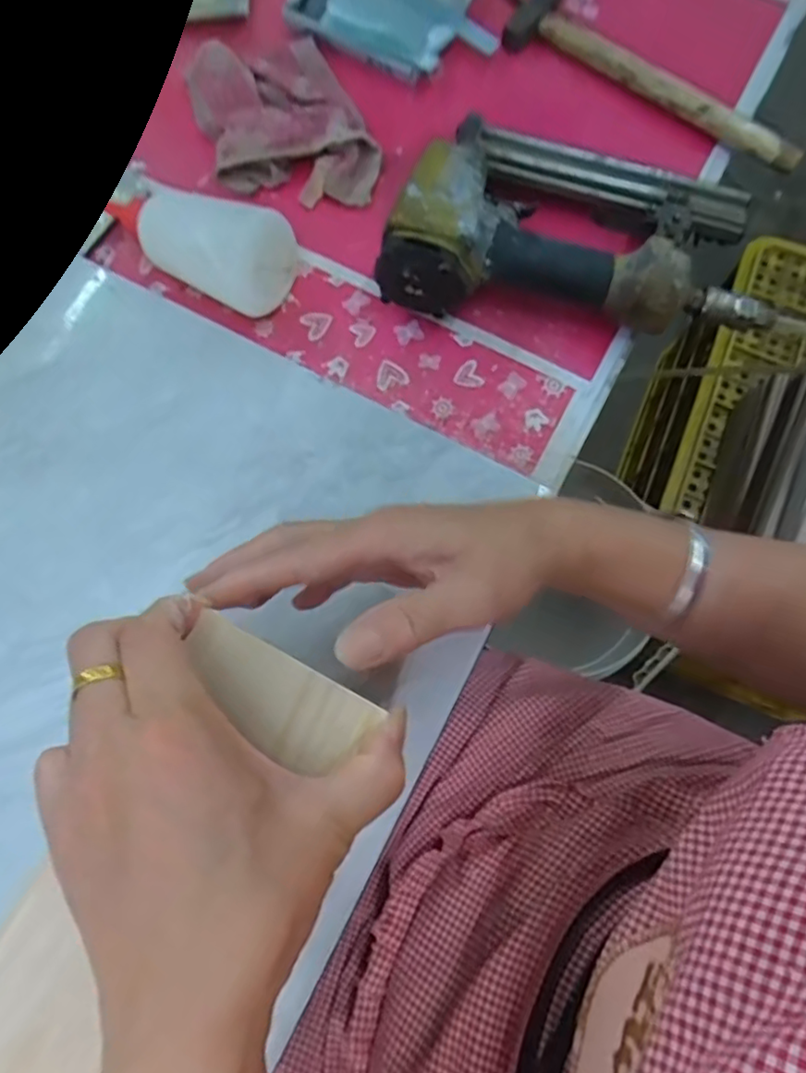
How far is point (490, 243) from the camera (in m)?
0.390
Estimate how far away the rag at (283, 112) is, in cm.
46.8
